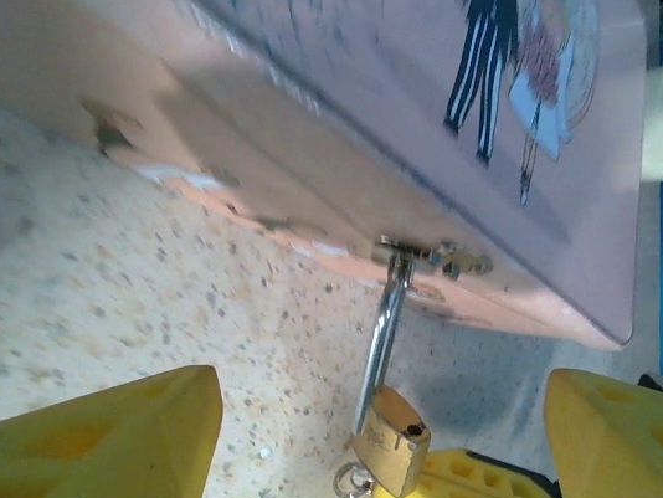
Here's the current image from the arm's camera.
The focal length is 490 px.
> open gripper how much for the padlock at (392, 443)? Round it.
2 cm
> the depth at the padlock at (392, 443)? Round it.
15 cm
